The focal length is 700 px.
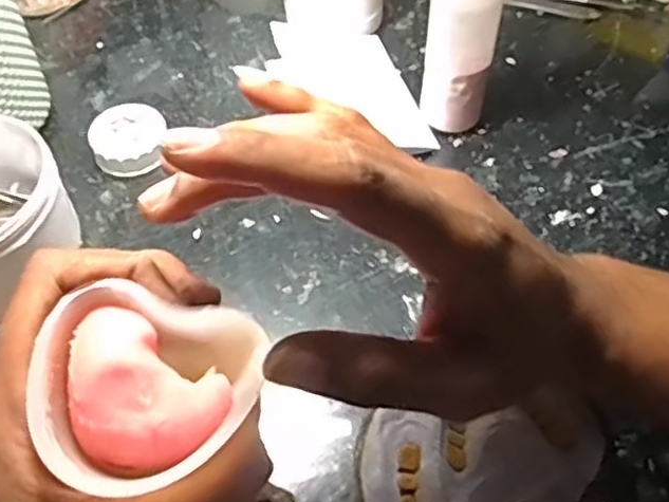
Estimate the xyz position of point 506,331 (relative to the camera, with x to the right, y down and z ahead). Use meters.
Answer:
(0.051, 0.023, 0.212)

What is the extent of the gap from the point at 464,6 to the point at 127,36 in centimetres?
24.9

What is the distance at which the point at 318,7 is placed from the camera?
18.13 inches

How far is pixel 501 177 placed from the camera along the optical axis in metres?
0.40

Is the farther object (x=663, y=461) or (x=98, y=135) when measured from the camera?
(x=98, y=135)

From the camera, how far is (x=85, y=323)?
0.675ft

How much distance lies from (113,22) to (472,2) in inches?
10.71

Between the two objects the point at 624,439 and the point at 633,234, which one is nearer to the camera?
the point at 624,439

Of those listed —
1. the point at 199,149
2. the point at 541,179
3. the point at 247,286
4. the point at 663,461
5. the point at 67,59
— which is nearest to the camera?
the point at 199,149

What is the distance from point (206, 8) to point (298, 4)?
80 mm

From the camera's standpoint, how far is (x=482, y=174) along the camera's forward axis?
404 millimetres

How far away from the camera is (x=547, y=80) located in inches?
17.65

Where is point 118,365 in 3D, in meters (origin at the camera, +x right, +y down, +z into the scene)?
(-0.059, 0.031, 0.196)

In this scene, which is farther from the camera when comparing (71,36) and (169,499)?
(71,36)

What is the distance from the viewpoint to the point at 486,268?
206 millimetres

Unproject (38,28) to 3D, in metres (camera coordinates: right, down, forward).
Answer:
(-0.211, -0.160, 0.492)

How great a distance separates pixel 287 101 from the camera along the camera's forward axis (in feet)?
0.80

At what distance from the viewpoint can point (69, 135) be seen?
428mm

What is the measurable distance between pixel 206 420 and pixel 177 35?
1.165ft

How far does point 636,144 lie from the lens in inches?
16.28

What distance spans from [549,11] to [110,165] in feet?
1.05

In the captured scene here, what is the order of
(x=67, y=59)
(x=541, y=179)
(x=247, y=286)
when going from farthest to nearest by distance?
(x=67, y=59) → (x=541, y=179) → (x=247, y=286)

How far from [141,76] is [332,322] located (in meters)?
0.22
